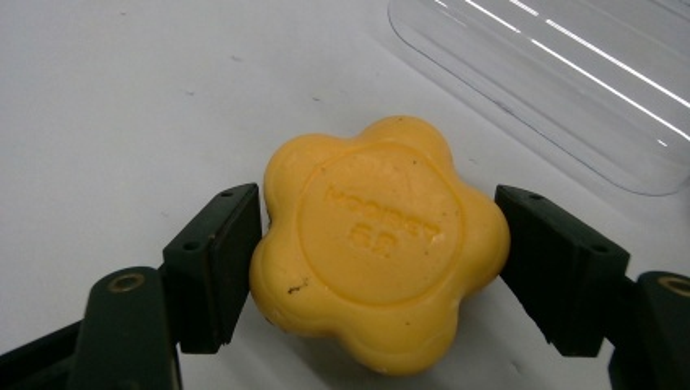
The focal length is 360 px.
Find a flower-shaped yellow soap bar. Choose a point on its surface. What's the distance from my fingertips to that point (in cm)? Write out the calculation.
Where the fingertips would meet: at (372, 215), depth: about 11.2 cm
Flower-shaped yellow soap bar: at (384, 242), depth: about 7.8 cm
Forward = object depth - fingertip depth = 7.8 - 11.2 = -3.4 cm
Right of the fingertips: about 0.0 cm
Down from the fingertips: about 0.4 cm
Straight-line distance = sqrt(forward^2 + right^2 + down^2) = sqrt((-3.4)^2 + 0.0^2 + 0.4^2) = 3.4 cm
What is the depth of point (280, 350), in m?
0.102
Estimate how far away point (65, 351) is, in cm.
6.0
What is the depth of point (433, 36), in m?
0.141
